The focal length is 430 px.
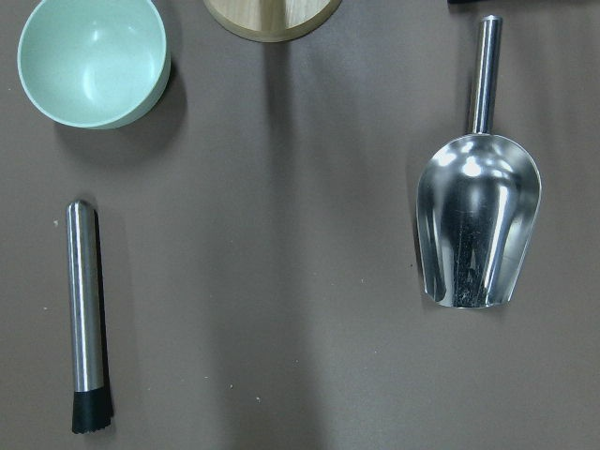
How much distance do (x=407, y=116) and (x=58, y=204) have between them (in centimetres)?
34.2

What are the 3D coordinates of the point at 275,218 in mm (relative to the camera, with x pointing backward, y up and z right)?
(-399, 4, -24)

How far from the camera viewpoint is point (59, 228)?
0.42 metres

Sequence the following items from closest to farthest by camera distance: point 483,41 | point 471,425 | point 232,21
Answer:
point 483,41 < point 471,425 < point 232,21

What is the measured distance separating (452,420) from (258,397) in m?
0.17

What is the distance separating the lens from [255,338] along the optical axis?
0.39m

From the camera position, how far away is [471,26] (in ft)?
1.30

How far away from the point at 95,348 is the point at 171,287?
0.09m

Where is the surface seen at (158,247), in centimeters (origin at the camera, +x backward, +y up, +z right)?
(-40.8, -2.2, -13.4)

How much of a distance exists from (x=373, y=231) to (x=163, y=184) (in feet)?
0.66

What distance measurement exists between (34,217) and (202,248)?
17.1 cm

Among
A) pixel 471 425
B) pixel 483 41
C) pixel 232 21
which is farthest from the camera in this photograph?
pixel 232 21

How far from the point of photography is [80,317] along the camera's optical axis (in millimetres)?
389

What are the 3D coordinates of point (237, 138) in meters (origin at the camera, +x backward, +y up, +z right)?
(-0.408, 0.080, -0.060)

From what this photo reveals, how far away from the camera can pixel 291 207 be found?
1.308ft

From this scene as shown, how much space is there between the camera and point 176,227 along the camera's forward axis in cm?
40.7

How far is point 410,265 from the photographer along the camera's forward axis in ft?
1.26

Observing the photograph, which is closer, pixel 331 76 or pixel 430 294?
pixel 430 294

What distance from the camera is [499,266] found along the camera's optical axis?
352mm

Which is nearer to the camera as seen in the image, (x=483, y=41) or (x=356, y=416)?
(x=483, y=41)

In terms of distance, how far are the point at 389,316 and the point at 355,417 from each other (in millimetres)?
93

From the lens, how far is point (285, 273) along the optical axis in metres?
0.39
